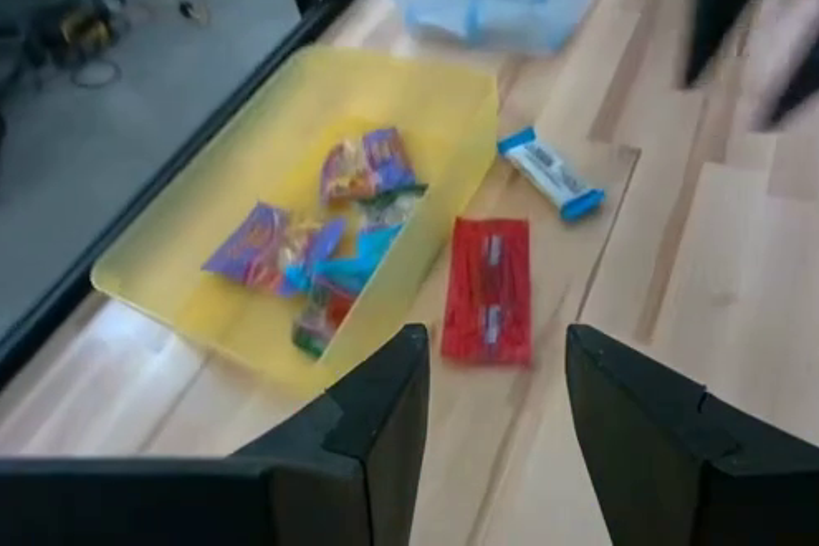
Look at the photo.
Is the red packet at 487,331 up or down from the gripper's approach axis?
down
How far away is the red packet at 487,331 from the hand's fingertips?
about 0.224 m
